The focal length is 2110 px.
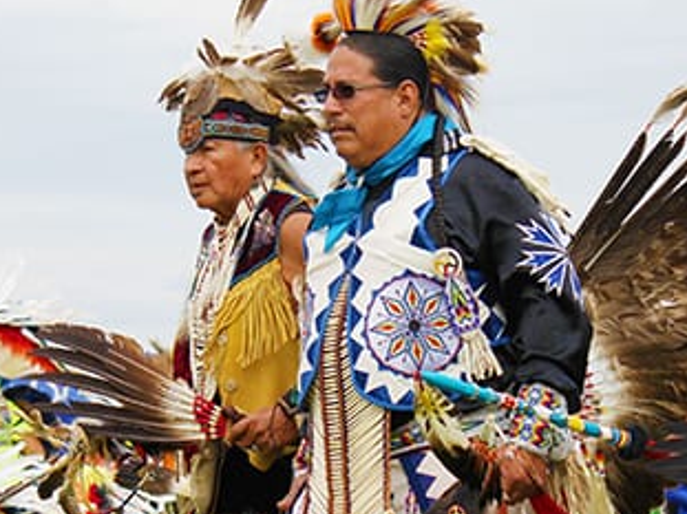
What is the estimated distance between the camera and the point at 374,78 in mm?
4736

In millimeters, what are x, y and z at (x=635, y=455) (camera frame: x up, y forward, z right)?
(-407, 4331, 596)

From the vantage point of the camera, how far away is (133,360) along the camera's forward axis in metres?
5.61

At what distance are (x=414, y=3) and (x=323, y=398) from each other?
0.92 metres

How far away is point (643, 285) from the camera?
5.42 meters

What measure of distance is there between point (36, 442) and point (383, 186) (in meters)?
7.67

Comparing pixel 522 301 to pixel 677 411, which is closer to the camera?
pixel 522 301

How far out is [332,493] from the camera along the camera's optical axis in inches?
181

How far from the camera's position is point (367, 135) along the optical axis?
15.5ft

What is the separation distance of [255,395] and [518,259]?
121cm

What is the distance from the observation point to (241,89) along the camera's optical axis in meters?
5.70

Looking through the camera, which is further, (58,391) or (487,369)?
(58,391)

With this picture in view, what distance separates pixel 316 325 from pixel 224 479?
112 centimetres

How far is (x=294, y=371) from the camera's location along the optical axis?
5.43m

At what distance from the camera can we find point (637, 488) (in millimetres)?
5127

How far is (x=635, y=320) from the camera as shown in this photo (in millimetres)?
5348

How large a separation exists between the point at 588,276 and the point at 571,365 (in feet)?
3.58

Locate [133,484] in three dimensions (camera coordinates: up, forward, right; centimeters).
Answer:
(-71, 658, -66)

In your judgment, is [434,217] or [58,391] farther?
[58,391]

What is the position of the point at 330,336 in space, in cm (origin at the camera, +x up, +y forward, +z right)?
(-18, 466, -3)

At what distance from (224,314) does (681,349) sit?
1187 mm
